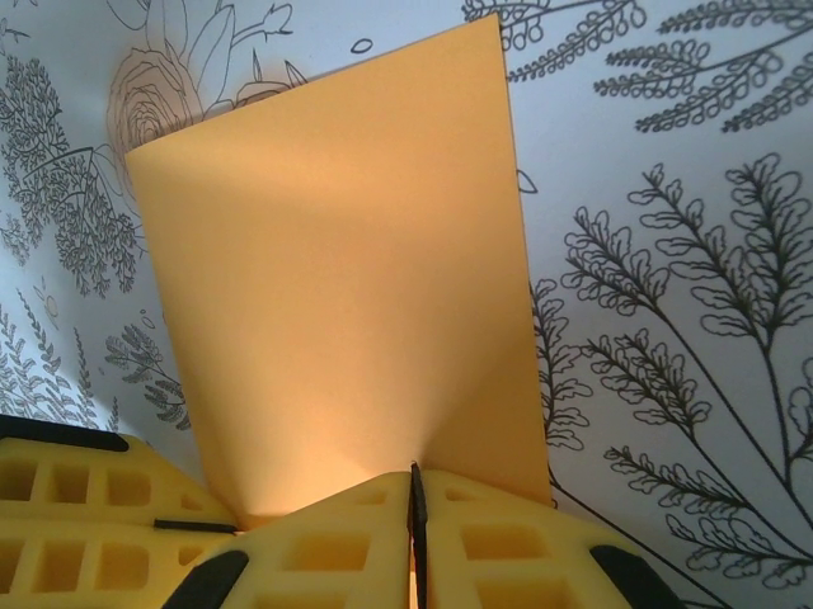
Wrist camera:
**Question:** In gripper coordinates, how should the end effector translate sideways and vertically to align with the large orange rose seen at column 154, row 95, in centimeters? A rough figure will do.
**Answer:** left 6 cm and up 7 cm

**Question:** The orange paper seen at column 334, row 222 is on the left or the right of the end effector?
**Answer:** left

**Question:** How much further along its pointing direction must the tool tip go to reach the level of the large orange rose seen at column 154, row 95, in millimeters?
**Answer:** 55 mm

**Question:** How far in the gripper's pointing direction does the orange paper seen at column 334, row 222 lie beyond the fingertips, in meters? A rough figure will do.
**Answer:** 0.02 m

